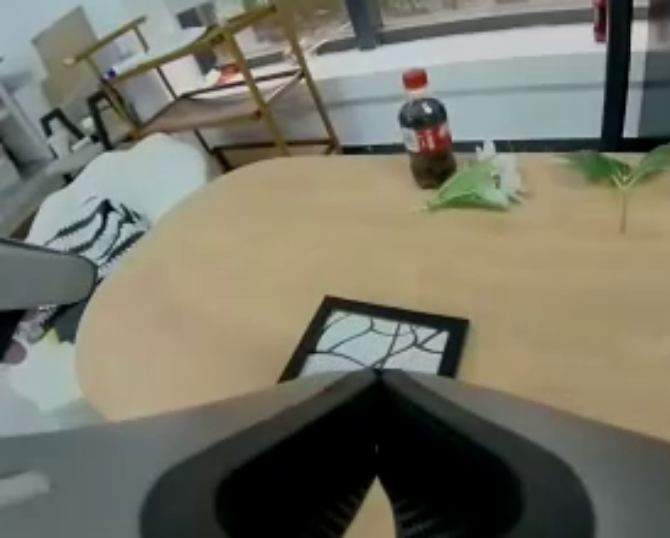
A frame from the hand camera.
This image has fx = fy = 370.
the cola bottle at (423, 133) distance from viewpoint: 390 mm
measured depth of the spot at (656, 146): 671 mm
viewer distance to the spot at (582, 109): 832 mm
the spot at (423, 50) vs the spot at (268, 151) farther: The spot at (268, 151)
